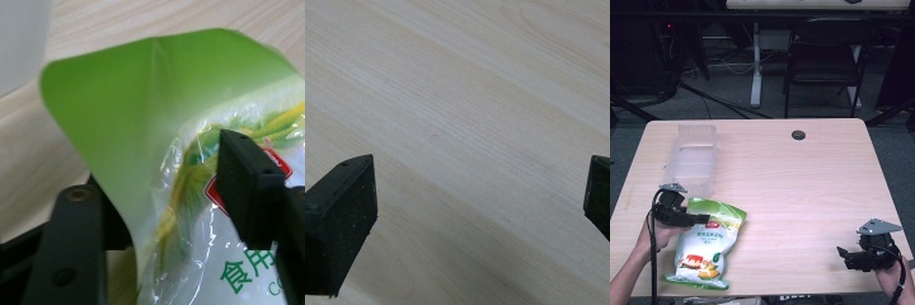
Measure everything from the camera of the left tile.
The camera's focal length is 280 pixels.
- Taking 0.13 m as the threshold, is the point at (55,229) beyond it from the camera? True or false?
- false
